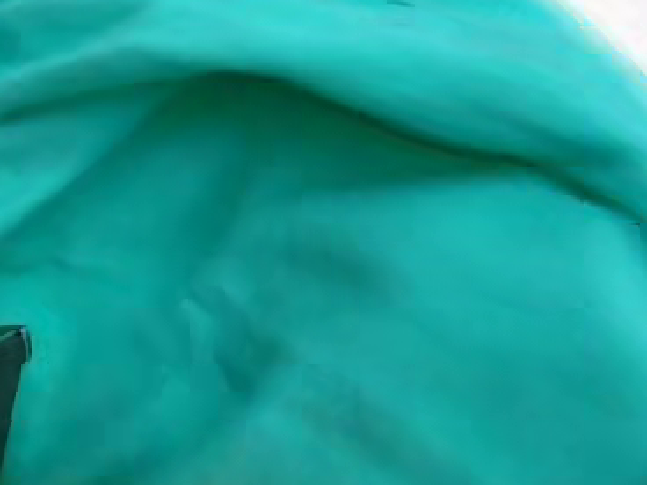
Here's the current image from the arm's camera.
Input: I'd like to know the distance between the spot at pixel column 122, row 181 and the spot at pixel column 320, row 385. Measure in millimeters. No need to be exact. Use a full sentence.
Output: The direct distance between the spot at pixel column 122, row 181 and the spot at pixel column 320, row 385 works out to 47 millimetres.
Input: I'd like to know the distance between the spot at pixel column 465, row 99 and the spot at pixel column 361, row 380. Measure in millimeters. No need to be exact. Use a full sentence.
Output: The direct distance between the spot at pixel column 465, row 99 and the spot at pixel column 361, row 380 works out to 37 millimetres.
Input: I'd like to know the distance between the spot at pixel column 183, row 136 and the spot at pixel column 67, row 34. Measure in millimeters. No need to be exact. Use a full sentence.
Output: The direct distance between the spot at pixel column 183, row 136 and the spot at pixel column 67, row 34 works out to 25 millimetres.
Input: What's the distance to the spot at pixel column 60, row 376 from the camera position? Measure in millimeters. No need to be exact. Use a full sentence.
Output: The spot at pixel column 60, row 376 is at a depth of 96 millimetres.
